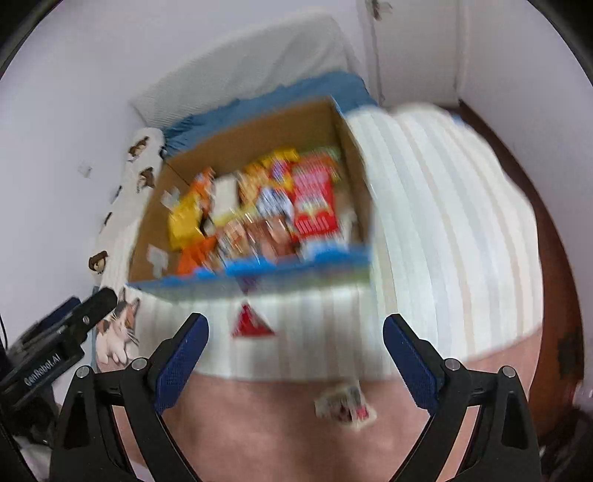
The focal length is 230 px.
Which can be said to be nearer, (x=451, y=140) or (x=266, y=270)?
(x=266, y=270)

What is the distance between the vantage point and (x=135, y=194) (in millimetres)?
906

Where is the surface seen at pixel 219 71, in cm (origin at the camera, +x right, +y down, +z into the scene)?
(-49.5, -108.9, 101.1)

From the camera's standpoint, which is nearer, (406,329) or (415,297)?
(406,329)

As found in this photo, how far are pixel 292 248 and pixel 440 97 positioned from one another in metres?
2.24

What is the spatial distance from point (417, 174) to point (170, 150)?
1335mm

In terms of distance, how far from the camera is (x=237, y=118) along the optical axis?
1.04 metres

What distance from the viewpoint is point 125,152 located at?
1.00 meters

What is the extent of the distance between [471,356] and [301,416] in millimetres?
219

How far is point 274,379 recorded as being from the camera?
9.71 inches

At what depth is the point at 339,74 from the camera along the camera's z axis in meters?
1.03

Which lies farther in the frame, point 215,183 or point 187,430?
point 215,183

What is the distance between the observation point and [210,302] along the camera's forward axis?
1.004ft

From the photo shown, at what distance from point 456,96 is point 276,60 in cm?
169.7

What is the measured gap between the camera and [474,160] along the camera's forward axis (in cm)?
27.3

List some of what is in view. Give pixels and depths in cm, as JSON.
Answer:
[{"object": "pink sheet", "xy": [259, 426], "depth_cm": 22.6}, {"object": "pale packet", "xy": [345, 404], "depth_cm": 21.7}]

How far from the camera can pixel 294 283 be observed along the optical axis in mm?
244

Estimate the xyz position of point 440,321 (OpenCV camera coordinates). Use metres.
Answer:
(0.166, 0.085, 0.225)
